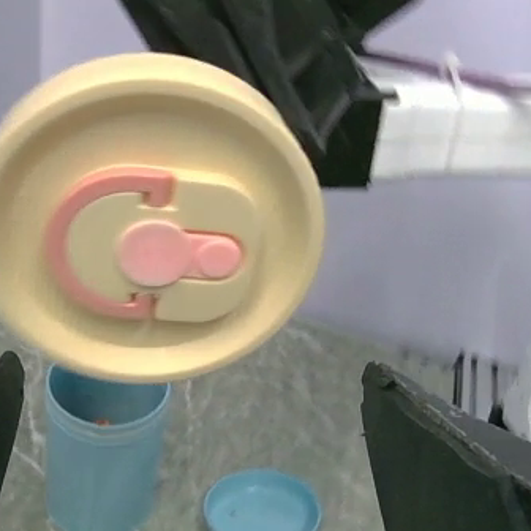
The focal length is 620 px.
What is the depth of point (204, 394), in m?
0.753
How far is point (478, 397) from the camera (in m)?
0.834
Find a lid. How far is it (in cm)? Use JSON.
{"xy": [147, 218], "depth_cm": 19.1}
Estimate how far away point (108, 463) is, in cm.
50.7
